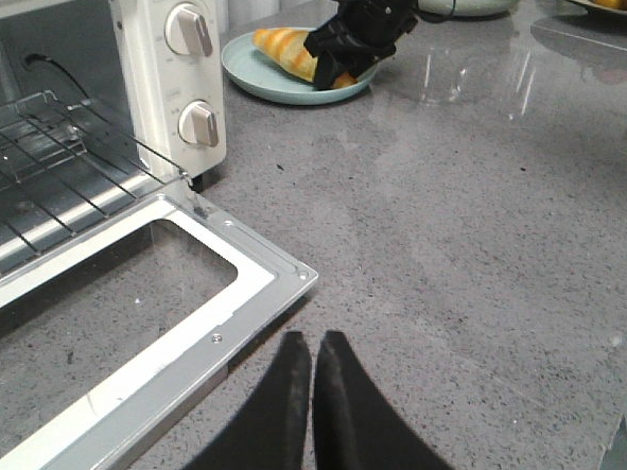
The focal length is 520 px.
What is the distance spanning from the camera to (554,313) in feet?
1.26

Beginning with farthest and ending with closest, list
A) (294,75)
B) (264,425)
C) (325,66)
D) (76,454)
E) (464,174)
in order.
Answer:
1. (294,75)
2. (325,66)
3. (464,174)
4. (76,454)
5. (264,425)

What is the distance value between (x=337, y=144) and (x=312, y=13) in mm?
383

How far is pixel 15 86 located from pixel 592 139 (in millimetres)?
588

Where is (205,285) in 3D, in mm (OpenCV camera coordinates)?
(-80, 38, 390)

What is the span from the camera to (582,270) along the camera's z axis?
41.9 cm

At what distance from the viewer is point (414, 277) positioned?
0.41m

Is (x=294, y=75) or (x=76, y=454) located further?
(x=294, y=75)

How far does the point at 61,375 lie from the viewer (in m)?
0.33

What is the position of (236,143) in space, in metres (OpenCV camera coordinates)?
(-0.080, -0.094, 0.539)

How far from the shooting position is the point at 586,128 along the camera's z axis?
583mm

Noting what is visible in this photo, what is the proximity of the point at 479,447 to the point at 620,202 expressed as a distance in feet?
0.99

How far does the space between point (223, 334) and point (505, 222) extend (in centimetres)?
27.3

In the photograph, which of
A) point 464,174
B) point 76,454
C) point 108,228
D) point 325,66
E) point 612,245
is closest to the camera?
point 76,454

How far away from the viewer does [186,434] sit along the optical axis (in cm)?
30.7

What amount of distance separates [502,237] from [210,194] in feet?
0.85

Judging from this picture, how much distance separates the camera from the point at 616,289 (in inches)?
15.91

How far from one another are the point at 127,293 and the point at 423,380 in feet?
0.71

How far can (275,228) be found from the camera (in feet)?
1.45

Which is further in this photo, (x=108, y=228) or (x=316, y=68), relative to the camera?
(x=316, y=68)

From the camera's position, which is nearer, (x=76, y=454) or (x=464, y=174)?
(x=76, y=454)

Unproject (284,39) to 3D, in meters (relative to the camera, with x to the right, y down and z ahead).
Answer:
(-0.035, -0.240, 0.639)

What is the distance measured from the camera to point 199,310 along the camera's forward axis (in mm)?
333
